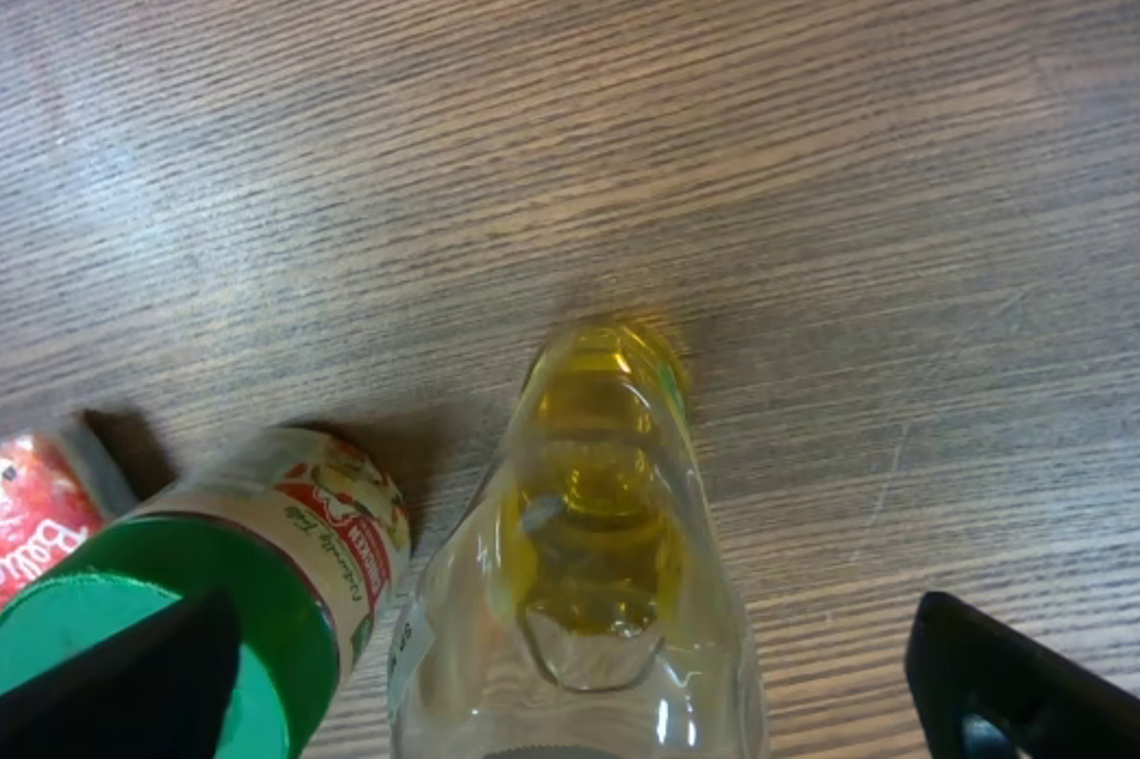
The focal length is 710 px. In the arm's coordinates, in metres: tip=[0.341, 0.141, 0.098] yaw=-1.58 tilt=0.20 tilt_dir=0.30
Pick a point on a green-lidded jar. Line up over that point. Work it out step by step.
Green-lidded jar: pixel (279, 529)
Where the gripper would land: (599, 397)
Offset right in the image ~ -0.070 m
Offset up in the image ~ -0.018 m
Image right, in the arm's axes = (cos(yaw), sin(yaw)) = (cos(-1.58), sin(-1.58)) = (-0.009, -1.000)
Image up, in the arm's axes = (-sin(yaw), cos(yaw)) = (1.000, -0.009)
Move = offset right * image right + offset up * image up = -0.070 * (-0.009, -1.000) + (-0.018) * (1.000, -0.009) = (-0.017, 0.070) m
New position = tip + move = (0.341, 0.141) + (-0.017, 0.070) = (0.324, 0.211) m
Length of the move = sqrt((-0.017)**2 + 0.070**2) = 0.072 m
Lined up to begin with (within 0.02 m)? 0.072 >= 0.02, so no
